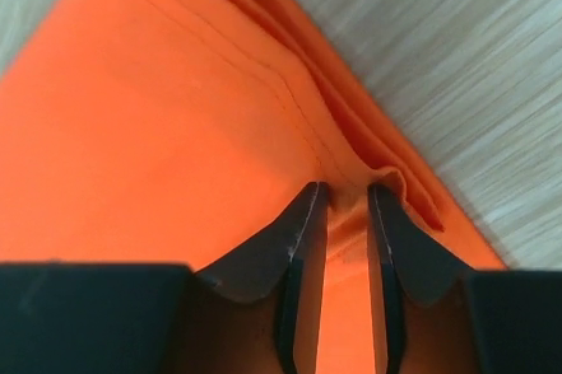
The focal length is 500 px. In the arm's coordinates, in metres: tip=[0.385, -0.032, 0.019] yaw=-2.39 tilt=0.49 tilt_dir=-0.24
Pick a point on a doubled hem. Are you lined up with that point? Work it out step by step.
Doubled hem: at (222, 13)
Going straight down, the gripper lands at: (346, 191)
Offset right in the image ≈ -0.036 m
Offset up in the image ≈ 0.052 m
Image right, in the arm's axes = (cos(yaw), sin(yaw)) = (cos(-2.39), sin(-2.39)) = (-0.731, -0.683)
Image up, in the arm's axes = (-sin(yaw), cos(yaw)) = (0.683, -0.731)
Move = offset right × image right + offset up × image up = -0.036 × (-0.731, -0.683) + 0.052 × (0.683, -0.731) = (0.062, -0.013) m
New position = tip + move = (0.385, -0.032) + (0.062, -0.013) = (0.447, -0.045) m
Length of the move = √(0.062² + (-0.013)²) = 0.063 m
Lined up (within 0.02 m)? 0.063 ≥ 0.02, so no
